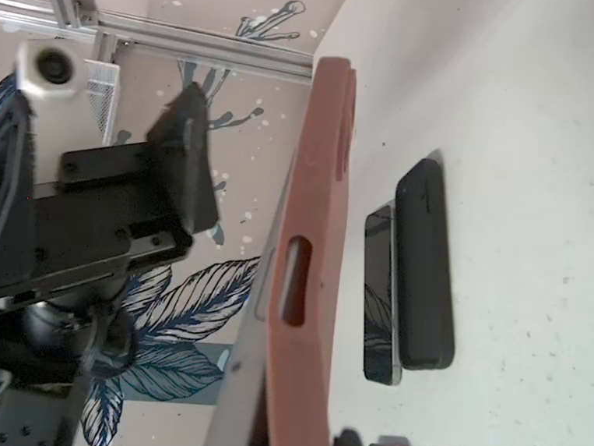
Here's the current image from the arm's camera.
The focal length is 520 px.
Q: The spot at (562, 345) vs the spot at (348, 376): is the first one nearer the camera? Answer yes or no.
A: yes
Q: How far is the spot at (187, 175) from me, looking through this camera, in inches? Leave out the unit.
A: 10.8
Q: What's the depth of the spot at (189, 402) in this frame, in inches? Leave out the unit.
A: 32.9
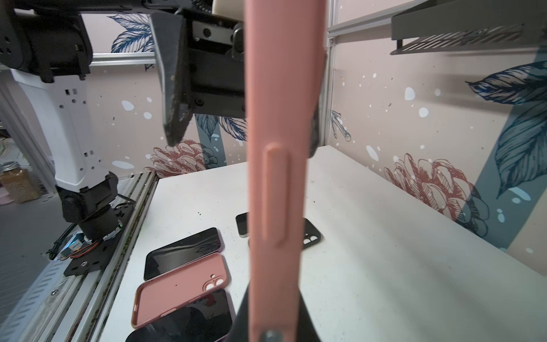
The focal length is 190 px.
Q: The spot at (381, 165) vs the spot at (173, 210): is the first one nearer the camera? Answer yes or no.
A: no
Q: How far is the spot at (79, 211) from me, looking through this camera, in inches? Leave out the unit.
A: 15.0
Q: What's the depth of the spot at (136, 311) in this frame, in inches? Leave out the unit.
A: 12.3
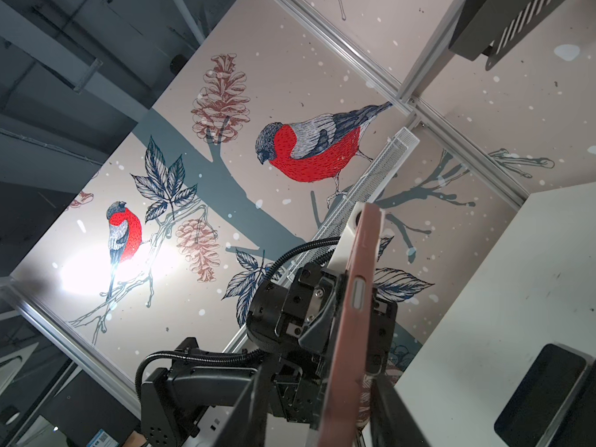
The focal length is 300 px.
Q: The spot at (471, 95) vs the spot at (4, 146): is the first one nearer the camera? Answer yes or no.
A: yes
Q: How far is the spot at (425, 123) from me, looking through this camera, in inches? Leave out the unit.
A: 31.1
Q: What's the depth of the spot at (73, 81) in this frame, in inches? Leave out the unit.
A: 87.0
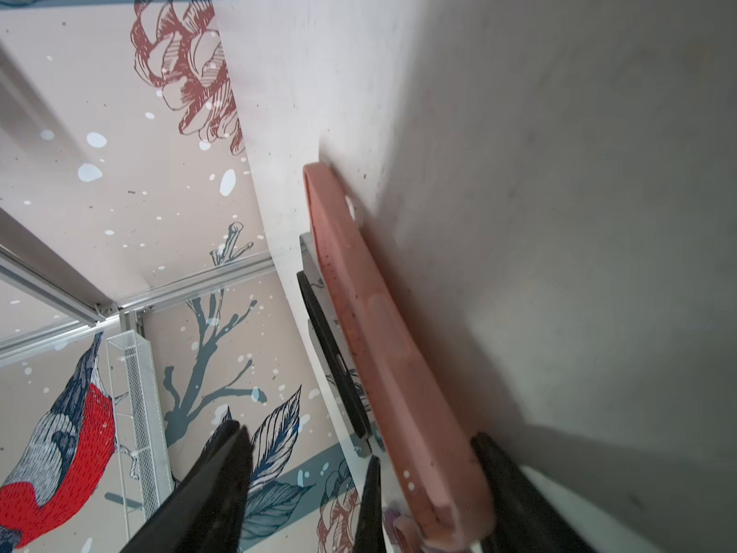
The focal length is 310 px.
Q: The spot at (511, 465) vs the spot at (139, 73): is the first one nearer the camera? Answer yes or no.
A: yes
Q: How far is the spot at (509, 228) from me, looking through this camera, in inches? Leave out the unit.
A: 2.5
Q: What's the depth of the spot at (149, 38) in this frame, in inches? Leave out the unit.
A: 14.4
